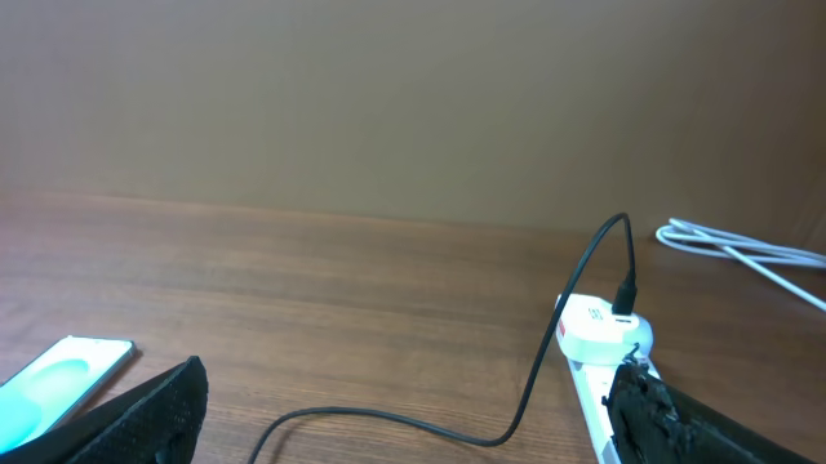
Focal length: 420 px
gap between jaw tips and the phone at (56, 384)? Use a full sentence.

The Euclidean distance from the gripper fingertips to the phone at (56, 384) is 357 millimetres.

